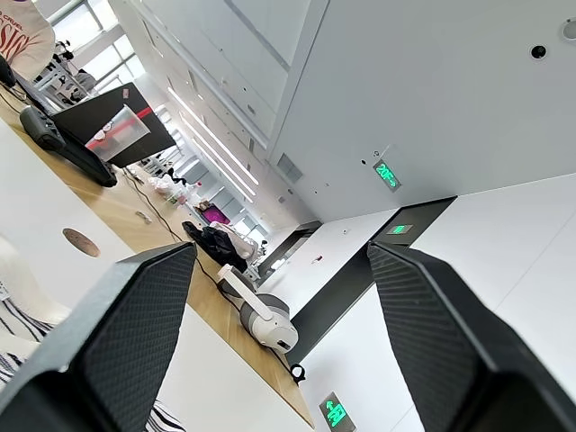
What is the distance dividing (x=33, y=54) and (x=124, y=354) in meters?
1.504

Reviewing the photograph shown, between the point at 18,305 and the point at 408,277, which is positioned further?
the point at 18,305

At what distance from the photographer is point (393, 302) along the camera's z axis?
0.086 meters

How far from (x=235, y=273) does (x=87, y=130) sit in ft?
1.910

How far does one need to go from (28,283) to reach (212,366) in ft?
0.767

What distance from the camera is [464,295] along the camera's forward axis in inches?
2.50

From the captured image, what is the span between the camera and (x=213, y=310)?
1.929 ft

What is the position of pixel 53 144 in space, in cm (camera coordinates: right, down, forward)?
(-43.1, -16.4, 50.6)

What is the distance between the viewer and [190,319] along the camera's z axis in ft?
1.393

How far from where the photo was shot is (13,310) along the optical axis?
0.178 m

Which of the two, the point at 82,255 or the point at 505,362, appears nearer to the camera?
the point at 505,362

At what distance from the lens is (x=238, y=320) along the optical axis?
68.3 centimetres

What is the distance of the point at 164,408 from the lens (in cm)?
23.5

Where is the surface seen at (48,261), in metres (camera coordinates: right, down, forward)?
(-0.225, 0.027, 0.259)

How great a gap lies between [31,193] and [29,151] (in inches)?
6.12

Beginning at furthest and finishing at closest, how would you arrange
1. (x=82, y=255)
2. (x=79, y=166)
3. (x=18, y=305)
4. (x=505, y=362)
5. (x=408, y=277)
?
(x=79, y=166) > (x=82, y=255) > (x=18, y=305) > (x=408, y=277) > (x=505, y=362)

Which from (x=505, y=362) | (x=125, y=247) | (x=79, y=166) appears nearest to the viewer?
(x=505, y=362)

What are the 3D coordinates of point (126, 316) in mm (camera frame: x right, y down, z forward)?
(-37, 19, 64)

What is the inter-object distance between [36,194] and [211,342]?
301mm

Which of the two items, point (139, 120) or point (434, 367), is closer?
point (434, 367)

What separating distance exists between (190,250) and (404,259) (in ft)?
0.239

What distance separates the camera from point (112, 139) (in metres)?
0.737

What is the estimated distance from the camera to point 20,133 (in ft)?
1.528
